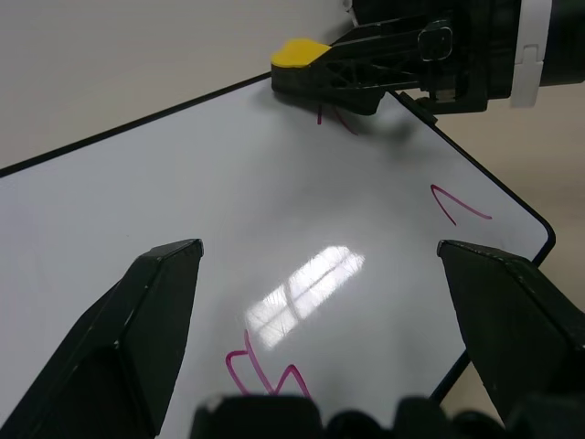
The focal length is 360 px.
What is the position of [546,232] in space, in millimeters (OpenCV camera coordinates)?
(141, 6, 198)

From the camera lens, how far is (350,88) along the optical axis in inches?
6.98

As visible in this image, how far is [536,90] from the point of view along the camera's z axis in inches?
5.93

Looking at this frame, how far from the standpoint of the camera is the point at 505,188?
0.694 ft

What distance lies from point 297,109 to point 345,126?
0.100ft

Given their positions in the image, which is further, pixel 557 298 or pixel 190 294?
pixel 190 294

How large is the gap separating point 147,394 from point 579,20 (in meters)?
0.187

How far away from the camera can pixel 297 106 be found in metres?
0.218

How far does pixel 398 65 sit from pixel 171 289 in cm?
14.2

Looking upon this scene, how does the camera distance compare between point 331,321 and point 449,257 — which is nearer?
point 449,257

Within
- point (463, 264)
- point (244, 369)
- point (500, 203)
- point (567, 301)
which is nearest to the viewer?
point (567, 301)

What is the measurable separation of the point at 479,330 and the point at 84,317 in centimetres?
8.3

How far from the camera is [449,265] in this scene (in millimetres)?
101

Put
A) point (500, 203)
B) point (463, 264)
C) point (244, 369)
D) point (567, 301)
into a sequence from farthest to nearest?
1. point (500, 203)
2. point (244, 369)
3. point (463, 264)
4. point (567, 301)

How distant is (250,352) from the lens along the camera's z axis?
139 millimetres

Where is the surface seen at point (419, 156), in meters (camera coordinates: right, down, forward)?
(0.076, -0.039, 0.214)

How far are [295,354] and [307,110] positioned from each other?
0.142 metres

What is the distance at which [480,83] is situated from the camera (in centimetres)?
15.5

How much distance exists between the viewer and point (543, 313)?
63mm

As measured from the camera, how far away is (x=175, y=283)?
0.082 meters

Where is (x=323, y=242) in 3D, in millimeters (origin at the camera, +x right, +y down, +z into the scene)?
(15, 10, 174)

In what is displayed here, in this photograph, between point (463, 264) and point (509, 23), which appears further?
point (509, 23)
